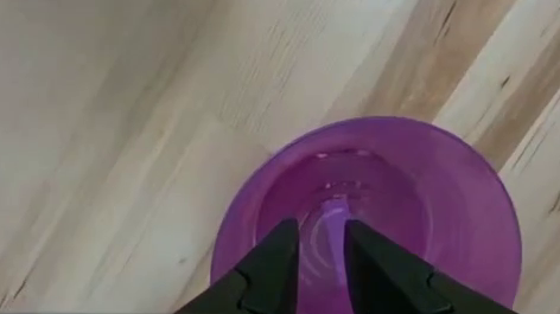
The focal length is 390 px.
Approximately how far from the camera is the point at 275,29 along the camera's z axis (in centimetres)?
16.0

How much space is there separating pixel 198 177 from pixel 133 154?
2.9 cm

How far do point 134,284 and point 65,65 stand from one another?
0.098 metres

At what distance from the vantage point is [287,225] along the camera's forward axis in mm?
100

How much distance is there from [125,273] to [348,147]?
0.115 metres

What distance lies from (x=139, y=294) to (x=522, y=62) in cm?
20.0

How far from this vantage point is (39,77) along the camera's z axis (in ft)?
0.521

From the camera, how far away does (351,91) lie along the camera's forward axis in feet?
0.541

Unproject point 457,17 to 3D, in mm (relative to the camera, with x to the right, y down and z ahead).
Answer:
(75, -59, 163)

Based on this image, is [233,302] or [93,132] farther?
[93,132]

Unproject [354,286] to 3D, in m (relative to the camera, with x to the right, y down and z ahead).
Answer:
(0.018, 0.031, 0.090)

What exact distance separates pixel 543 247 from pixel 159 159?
184mm

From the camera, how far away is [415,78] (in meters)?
0.165

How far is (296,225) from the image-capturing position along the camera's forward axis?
10.1cm

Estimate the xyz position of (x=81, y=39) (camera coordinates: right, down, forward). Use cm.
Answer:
(-8.0, -4.7, 15.7)

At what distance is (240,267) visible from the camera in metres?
0.075

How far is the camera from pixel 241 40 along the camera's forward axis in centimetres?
16.0

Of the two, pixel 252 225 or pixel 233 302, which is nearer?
pixel 233 302

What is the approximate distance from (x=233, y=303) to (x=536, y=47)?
0.174 m

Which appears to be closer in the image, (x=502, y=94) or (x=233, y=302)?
(x=233, y=302)

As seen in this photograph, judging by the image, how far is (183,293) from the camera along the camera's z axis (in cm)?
17.4
